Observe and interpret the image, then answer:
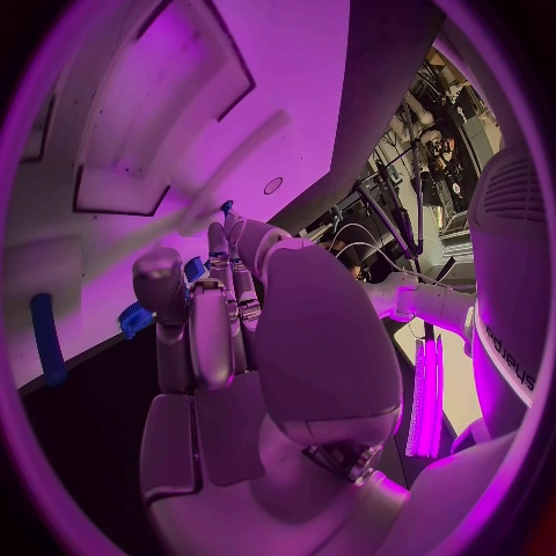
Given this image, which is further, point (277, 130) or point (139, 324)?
point (139, 324)

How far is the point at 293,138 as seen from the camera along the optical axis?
105 mm

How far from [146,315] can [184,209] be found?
15.6cm

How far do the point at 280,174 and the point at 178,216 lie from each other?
9.7 cm

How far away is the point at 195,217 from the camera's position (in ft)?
0.360

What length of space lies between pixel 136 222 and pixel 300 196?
0.236 metres

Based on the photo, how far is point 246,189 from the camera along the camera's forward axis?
0.123 metres

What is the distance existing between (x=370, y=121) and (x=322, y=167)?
8.6 cm

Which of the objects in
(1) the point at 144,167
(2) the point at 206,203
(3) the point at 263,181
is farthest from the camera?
(3) the point at 263,181

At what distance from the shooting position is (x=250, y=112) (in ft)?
0.221

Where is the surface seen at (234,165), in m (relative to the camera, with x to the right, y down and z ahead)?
(-0.026, -0.060, 0.092)

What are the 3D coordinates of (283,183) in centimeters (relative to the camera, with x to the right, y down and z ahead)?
(1.1, -8.3, 16.0)

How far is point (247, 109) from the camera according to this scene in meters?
0.064

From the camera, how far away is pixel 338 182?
31.3cm

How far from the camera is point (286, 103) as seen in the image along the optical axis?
2.87 inches

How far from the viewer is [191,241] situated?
5.53 inches

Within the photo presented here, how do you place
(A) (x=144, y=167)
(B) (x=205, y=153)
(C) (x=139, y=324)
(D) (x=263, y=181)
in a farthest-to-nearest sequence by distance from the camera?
(C) (x=139, y=324) > (D) (x=263, y=181) > (B) (x=205, y=153) > (A) (x=144, y=167)

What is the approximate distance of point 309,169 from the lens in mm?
175

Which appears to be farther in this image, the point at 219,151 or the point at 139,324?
the point at 139,324

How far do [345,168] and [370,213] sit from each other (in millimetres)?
1177

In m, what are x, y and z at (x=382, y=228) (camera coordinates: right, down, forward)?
(1.007, -0.359, 1.205)

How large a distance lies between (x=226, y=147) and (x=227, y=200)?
0.044 metres

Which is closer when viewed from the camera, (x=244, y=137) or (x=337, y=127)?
(x=244, y=137)
